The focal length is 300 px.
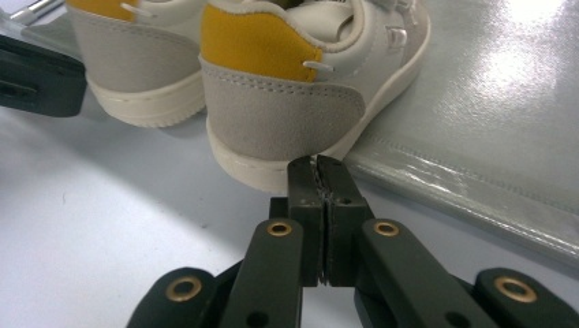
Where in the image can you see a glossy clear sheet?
(492, 137)

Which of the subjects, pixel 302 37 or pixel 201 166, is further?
pixel 201 166

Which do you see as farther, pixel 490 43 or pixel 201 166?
pixel 490 43

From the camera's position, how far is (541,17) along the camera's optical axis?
0.626 feet

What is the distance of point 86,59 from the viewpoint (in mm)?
133

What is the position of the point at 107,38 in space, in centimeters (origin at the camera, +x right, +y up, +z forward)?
(-7.5, 5.1, 12.1)

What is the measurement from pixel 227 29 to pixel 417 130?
10.8 cm

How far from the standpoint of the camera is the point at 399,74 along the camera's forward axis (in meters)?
0.135

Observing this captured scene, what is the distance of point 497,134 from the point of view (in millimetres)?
147

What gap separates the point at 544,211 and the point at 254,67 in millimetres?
131

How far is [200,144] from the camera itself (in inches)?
6.48

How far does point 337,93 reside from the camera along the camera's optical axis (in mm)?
95

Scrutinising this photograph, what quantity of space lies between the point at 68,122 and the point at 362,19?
0.185 meters

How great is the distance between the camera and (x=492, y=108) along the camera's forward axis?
156 millimetres

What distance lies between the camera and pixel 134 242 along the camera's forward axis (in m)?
0.137

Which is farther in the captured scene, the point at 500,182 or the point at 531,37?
the point at 531,37

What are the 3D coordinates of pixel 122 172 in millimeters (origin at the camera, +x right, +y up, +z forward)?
(-90, -5, 160)

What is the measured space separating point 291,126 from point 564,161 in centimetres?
13.5
